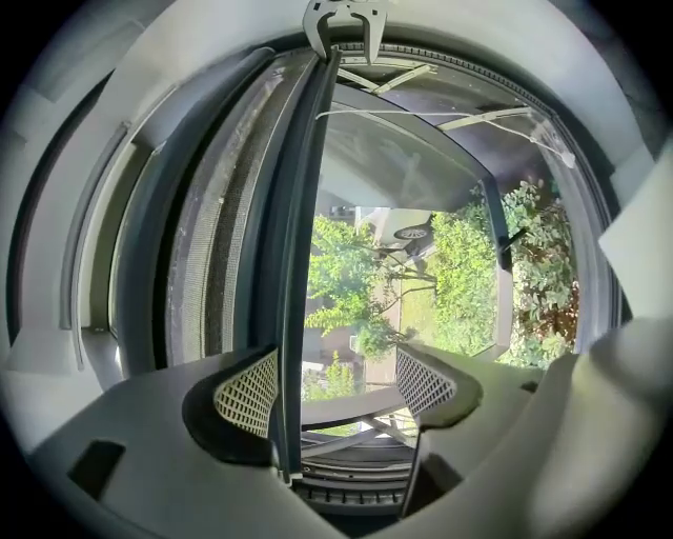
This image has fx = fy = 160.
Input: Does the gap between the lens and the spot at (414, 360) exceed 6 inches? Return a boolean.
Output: False
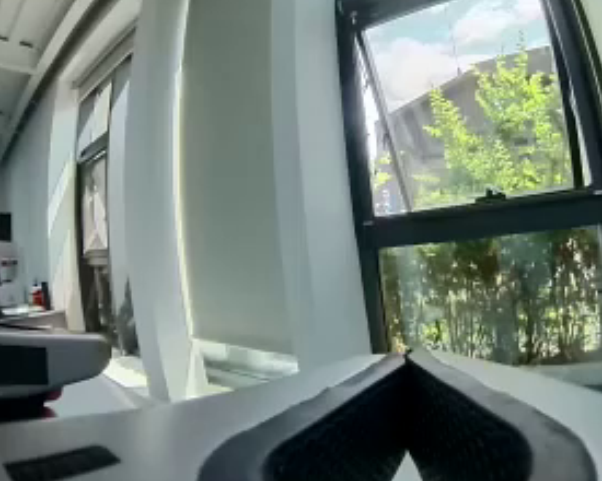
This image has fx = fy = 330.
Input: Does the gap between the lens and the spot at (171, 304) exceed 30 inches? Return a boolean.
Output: True
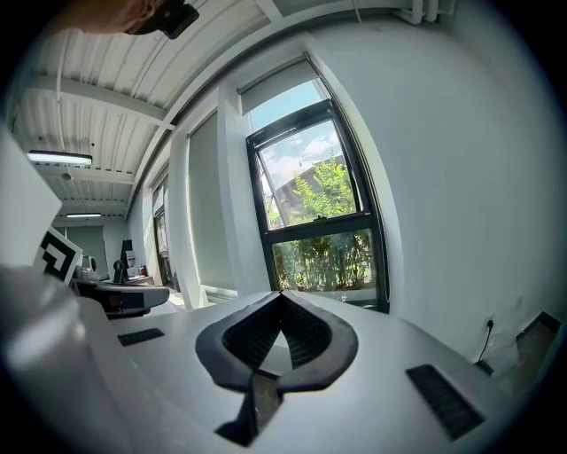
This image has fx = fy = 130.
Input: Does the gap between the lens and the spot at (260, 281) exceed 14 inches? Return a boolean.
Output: True
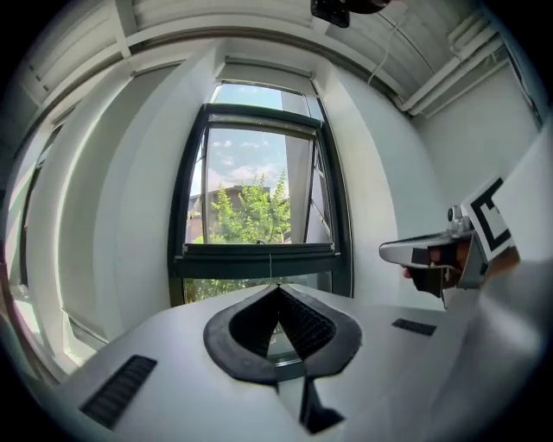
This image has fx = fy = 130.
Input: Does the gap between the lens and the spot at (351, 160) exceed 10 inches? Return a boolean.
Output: True
